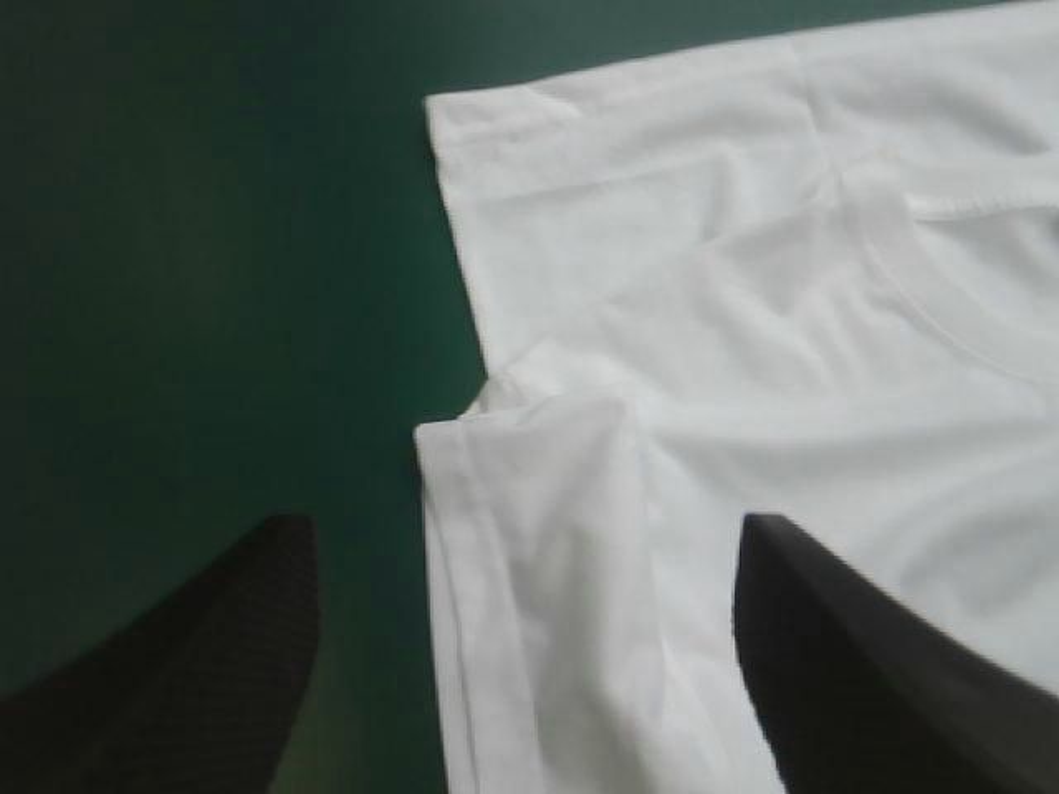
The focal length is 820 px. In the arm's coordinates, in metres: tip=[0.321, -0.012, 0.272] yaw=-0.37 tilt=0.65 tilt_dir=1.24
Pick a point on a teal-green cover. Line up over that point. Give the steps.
Teal-green cover: at (201, 248)
Where the gripper would land: (549, 587)
Offset right in the picture ≈ -0.144 m
Offset up in the picture ≈ 0.146 m
Picture right, in the arm's axes = (cos(yaw), sin(yaw)) = (cos(-0.37), sin(-0.37)) = (0.932, -0.362)
Picture up, in the arm's axes = (-sin(yaw), cos(yaw)) = (0.362, 0.932)
Move = offset right · picture right + offset up · picture up = -0.144 · (0.932, -0.362) + 0.146 · (0.362, 0.932) = (-0.081, 0.188) m
Goal = tip + move = (0.321, -0.012) + (-0.081, 0.188) = (0.240, 0.176) m
Length of the move = √((-0.081)² + 0.188²) = 0.205 m
Lined up already (within 0.02 m)? 0.205 ≥ 0.02, so no
